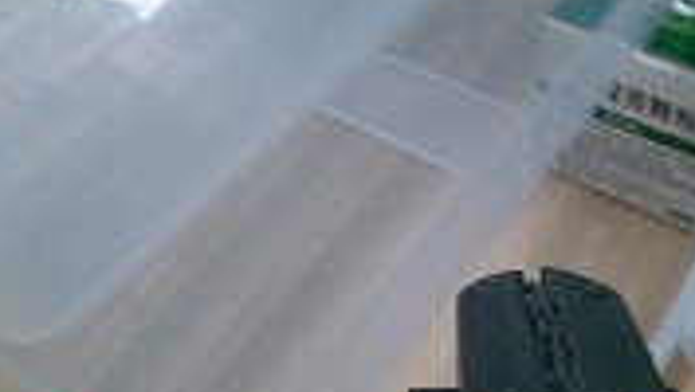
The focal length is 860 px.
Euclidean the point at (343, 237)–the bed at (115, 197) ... Can't see any bed.
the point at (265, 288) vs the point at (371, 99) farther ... The point at (371, 99).
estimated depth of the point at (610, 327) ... 9.2 centimeters.
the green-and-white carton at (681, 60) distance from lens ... 27.1 centimeters.
